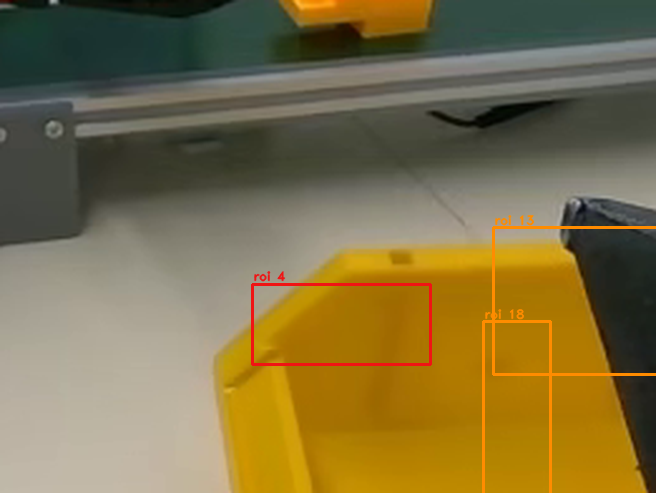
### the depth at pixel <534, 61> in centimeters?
around 46.0 cm

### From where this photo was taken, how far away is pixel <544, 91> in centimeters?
around 47.5 cm

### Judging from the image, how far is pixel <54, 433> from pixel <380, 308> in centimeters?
around 12.3 cm

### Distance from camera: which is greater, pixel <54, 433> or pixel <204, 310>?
pixel <204, 310>

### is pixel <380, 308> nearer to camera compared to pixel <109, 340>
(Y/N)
Y

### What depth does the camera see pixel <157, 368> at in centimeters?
around 37.5 cm

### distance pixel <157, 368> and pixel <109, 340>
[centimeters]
around 2.4 cm

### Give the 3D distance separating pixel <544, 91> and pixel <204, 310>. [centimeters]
around 19.0 cm

